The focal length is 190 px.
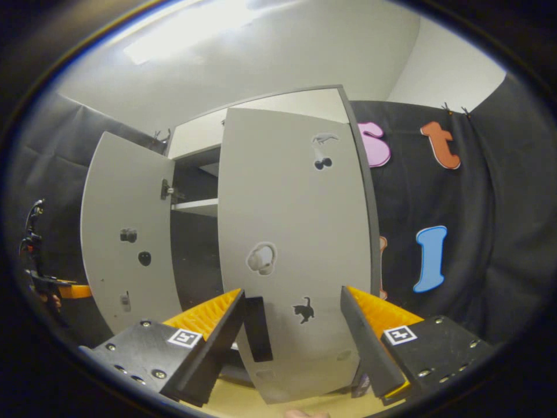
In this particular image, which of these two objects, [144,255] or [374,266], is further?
[144,255]

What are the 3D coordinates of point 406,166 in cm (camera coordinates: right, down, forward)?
(47.6, -18.5, 56.0)

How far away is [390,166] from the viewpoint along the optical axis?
57.9 centimetres

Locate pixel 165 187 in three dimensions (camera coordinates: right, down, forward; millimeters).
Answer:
(-319, -69, 451)

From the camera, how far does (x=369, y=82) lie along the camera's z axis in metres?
1.205

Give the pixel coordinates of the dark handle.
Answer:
(257, 328)

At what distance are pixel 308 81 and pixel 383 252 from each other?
163.8cm

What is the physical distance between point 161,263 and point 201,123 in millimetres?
458

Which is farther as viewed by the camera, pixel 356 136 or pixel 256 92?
pixel 256 92

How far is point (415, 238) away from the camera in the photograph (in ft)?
1.714

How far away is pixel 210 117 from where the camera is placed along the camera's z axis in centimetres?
46.4

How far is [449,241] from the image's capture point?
1.533 feet

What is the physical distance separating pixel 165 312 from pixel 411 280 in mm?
812

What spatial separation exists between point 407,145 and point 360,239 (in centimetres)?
58.6

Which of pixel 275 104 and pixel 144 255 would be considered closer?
pixel 144 255

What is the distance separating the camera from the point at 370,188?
30.6cm

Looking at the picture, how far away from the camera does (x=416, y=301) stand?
0.490 metres

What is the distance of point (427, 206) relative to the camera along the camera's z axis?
0.518 metres
